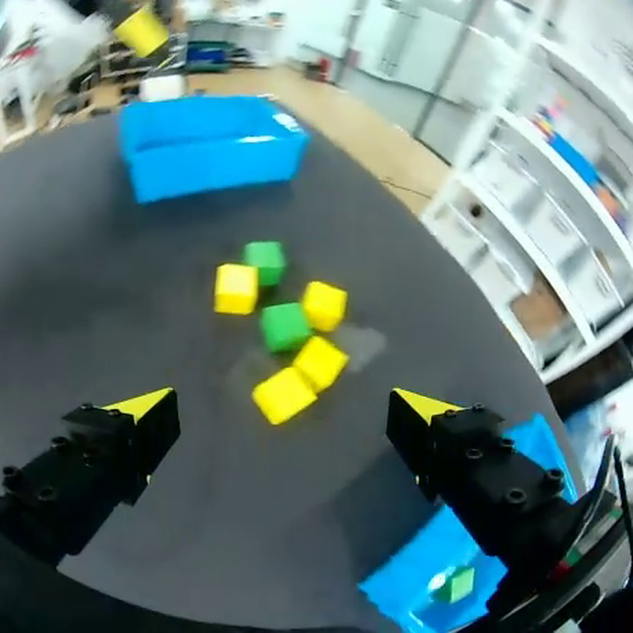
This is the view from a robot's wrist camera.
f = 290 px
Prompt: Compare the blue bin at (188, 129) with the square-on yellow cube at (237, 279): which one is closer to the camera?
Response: square-on yellow cube

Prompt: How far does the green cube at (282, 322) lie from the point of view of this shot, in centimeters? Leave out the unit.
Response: 23.1

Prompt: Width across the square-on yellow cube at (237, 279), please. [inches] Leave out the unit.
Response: 1.3

